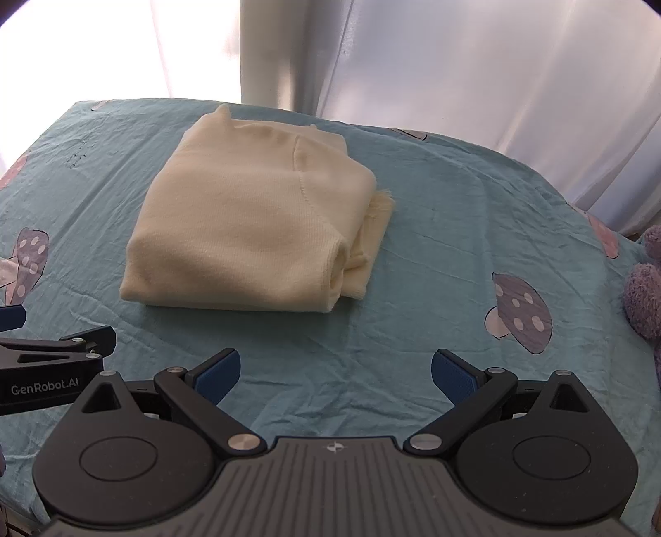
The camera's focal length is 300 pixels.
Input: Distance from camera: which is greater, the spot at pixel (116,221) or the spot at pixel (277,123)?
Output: The spot at pixel (277,123)
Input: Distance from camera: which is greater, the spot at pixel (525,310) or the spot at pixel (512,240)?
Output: The spot at pixel (512,240)
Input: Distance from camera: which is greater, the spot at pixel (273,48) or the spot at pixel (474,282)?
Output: The spot at pixel (273,48)
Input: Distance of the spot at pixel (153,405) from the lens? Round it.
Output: 8 cm
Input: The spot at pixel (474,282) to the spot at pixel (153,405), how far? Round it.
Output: 31 cm
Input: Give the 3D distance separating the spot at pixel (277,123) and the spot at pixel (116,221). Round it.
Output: 25 cm
